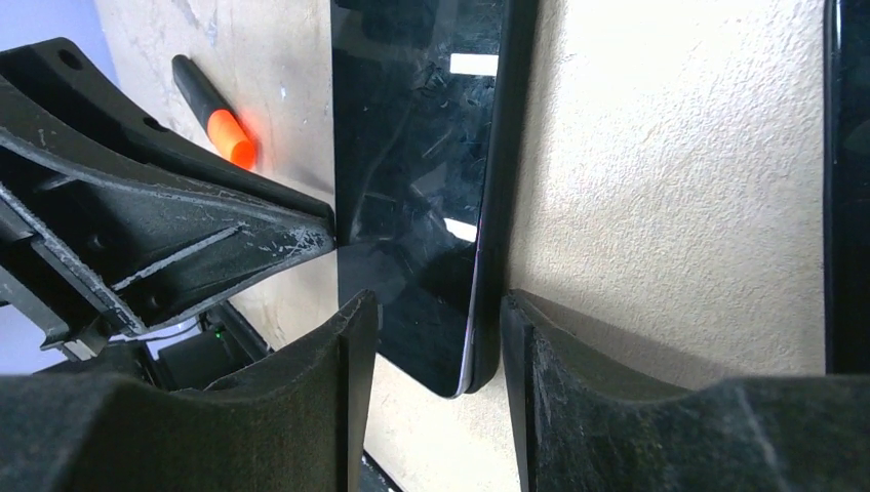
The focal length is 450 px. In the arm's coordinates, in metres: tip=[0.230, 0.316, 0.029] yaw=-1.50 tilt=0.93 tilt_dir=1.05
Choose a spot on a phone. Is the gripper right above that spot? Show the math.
Phone: at (427, 112)
Spot straight below the gripper: (443, 296)
Offset right in the picture ≈ -0.008 m
Offset up in the picture ≈ 0.060 m
Picture right, in the arm's axes = (cos(yaw), sin(yaw)) = (cos(-1.50), sin(-1.50)) = (0.071, -0.997)
Picture up, in the arm's axes = (-sin(yaw), cos(yaw)) = (0.997, 0.071)
Move = offset right * picture right + offset up * picture up = -0.008 * (0.071, -0.997) + 0.060 * (0.997, 0.071) = (0.059, 0.012) m
New position = tip + move = (0.230, 0.316) + (0.059, 0.012) = (0.289, 0.328) m
Length of the move = sqrt(0.059^2 + 0.012^2) = 0.060 m
Lined up (within 0.02 m)? 0.060 >= 0.02, so no
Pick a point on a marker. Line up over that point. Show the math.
Marker: at (209, 107)
Spot straight below the gripper: (443, 296)
Offset right in the picture ≈ -0.208 m
Offset up in the picture ≈ 0.045 m
Picture right, in the arm's axes = (cos(yaw), sin(yaw)) = (cos(-1.50), sin(-1.50)) = (0.071, -0.997)
Picture up, in the arm's axes = (-sin(yaw), cos(yaw)) = (0.997, 0.071)
Move = offset right * picture right + offset up * picture up = -0.208 * (0.071, -0.997) + 0.045 * (0.997, 0.071) = (0.030, 0.211) m
New position = tip + move = (0.230, 0.316) + (0.030, 0.211) = (0.260, 0.527) m
Length of the move = sqrt(0.030^2 + 0.211^2) = 0.213 m
Lined up before moving (within 0.02 m)? 0.213 >= 0.02, so no
